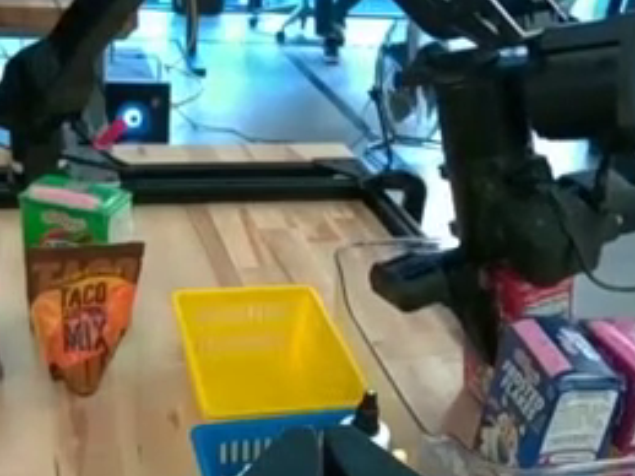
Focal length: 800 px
To grasp the brown taco-mix pouch, the gripper must open about 6.8 centimetres.
The z-distance from the camera to the brown taco-mix pouch is 54.6 centimetres.
The estimated distance from the brown taco-mix pouch at (x=82, y=278) to the blue carton at (x=555, y=386) is 31.1 centimetres.
In this image, the depth of the blue carton is roughly 41.9 centimetres.
